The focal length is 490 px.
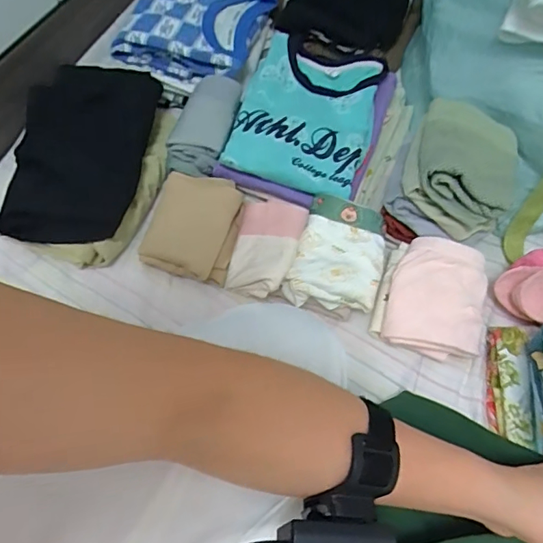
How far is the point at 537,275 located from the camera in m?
0.454

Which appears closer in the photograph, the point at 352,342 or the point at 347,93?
the point at 352,342

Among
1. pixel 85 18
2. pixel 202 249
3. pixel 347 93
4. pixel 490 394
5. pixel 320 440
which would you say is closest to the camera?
pixel 320 440

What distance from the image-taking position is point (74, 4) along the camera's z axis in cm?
59.7

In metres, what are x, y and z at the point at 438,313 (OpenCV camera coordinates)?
(0.156, 0.039, 0.457)

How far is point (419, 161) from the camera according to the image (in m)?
0.459

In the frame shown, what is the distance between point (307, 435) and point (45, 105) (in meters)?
0.481

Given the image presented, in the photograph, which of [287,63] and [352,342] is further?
[287,63]

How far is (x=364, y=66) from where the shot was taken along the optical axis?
57.8 cm

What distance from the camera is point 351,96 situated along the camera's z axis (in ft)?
1.875

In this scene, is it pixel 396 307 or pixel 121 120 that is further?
pixel 121 120

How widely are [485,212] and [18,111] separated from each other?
0.522 meters

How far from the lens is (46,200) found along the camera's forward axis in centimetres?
51.8

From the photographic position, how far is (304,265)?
484 mm

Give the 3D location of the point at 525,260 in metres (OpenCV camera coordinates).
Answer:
(0.250, -0.011, 0.481)

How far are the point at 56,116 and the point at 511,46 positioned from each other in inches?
19.21

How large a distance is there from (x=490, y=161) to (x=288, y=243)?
21.4cm

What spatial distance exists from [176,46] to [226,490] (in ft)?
1.630

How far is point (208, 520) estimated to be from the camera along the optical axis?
328 millimetres

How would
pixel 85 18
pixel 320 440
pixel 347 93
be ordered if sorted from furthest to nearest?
pixel 85 18
pixel 347 93
pixel 320 440

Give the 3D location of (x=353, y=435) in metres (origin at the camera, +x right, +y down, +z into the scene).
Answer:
(0.051, 0.103, 0.305)

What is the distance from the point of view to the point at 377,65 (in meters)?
0.572

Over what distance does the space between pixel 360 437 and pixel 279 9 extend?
0.588 m
